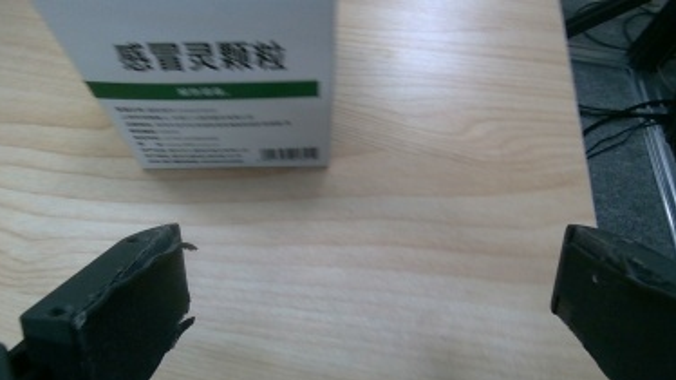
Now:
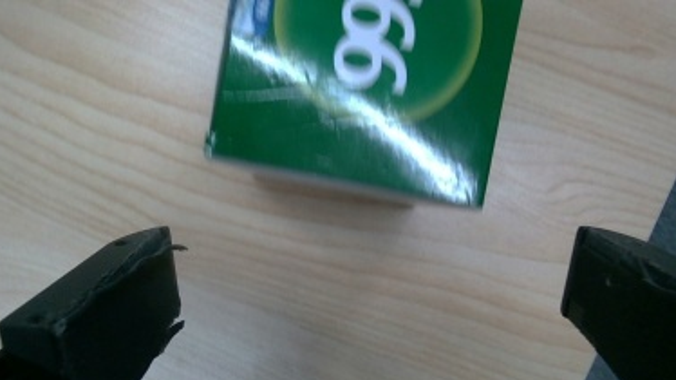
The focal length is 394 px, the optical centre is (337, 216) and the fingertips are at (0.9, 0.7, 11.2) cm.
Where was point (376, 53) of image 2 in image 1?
out of view
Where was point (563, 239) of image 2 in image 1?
[499, 172]
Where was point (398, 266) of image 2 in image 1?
[325, 231]
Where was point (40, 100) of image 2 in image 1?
out of view
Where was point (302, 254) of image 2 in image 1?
[206, 238]
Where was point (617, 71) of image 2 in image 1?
[477, 43]
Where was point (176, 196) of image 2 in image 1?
[53, 206]
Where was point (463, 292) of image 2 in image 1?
[412, 244]
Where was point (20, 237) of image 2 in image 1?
out of view
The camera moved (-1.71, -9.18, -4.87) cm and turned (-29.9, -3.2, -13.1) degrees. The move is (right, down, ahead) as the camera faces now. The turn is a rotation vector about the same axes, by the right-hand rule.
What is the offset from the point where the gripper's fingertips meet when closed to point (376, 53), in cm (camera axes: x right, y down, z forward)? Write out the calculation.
Match in image 1: out of view, so can't triangulate
Estimated depth ≈ 9.9 cm
Right of the camera = (x - centre x) * depth / focal length = (376 - 337) * 9.9 / 394 = 1.0 cm
Down from the camera = (y - centre y) * depth / focal length = (53 - 216) * 9.9 / 394 = -4.1 cm
From the fingertips = (right, down, depth) - fingertips = (1.0, -4.1, 9.9) - (0.9, 0.7, 11.2) = (0.1, -4.8, -1.3) cm
Between the fingers? no
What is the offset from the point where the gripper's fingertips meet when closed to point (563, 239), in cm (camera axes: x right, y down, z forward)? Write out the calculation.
Match in image 1: (499, 172)
Lens distortion: small
With the camera's turn undone = (499, 172) rotated by (29.9, 3.2, 13.1) degrees = (596, -20)
Disparity in y = -20 - 239 = -259 px
Pixels from centre = -20 - 216 = -236 px
Depth = (focal length * move down - pixels from centre * move ahead) / disparity = (394 * (-9.18) - (-236) * (-4.87)) / (-259) = (-3616.92 - 1149.32) / (-259) = -4766.24 / (-259) = 18.4 cm
Right of the camera = (x - centre x) * depth / focal length = (563 - 337) * 18.4 / 394 = 10.6 cm
Down from the camera = (y - centre y) * depth / focal length = (239 - 216) * 18.4 / 394 = 1.1 cm
From the fingertips = (right, down, depth) - fingertips = (10.6, 1.1, 18.4) - (0.9, 0.7, 11.2) = (9.7, 0.4, 7.2) cm
Between the fingers? no
